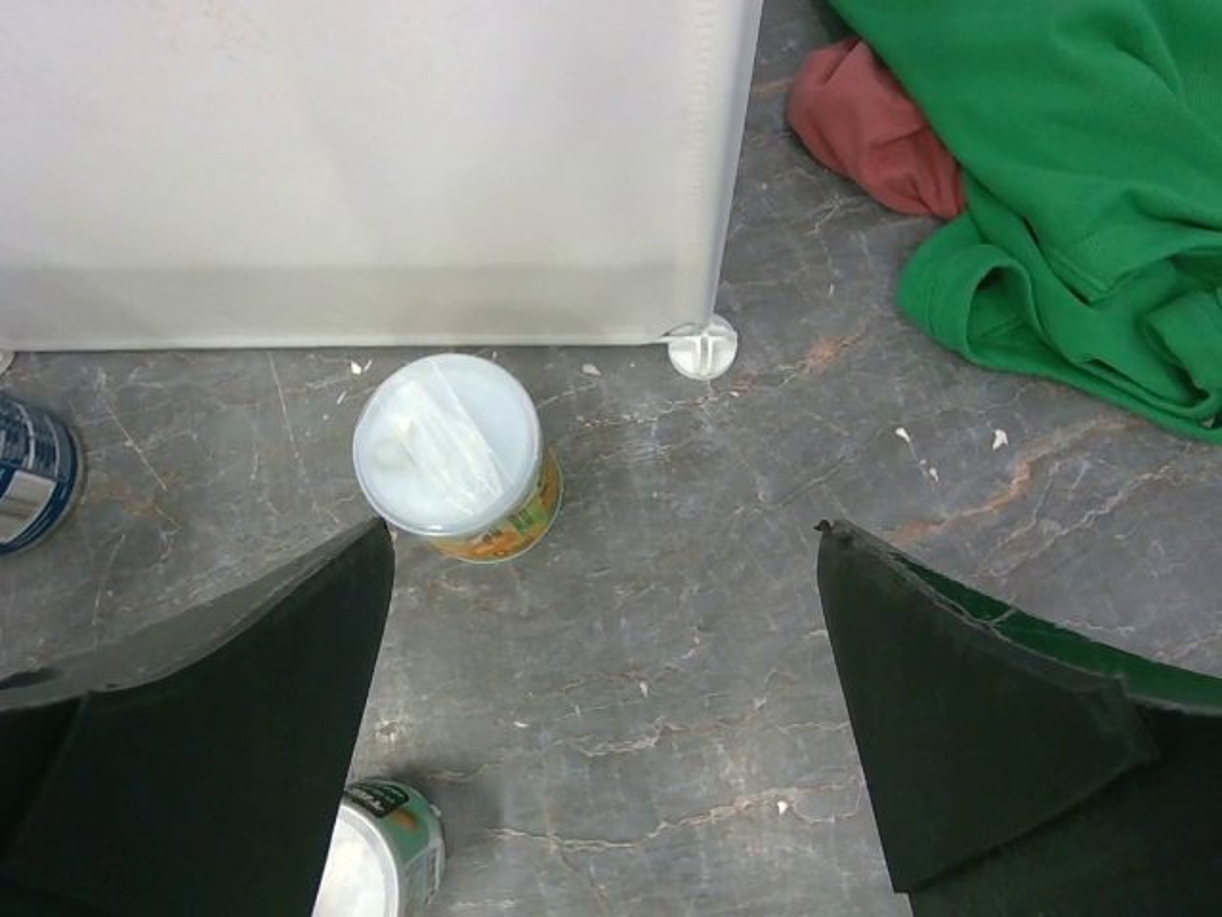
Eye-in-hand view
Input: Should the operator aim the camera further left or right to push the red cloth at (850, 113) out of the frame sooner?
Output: left
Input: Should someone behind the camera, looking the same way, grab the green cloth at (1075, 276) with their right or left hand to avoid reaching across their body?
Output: right
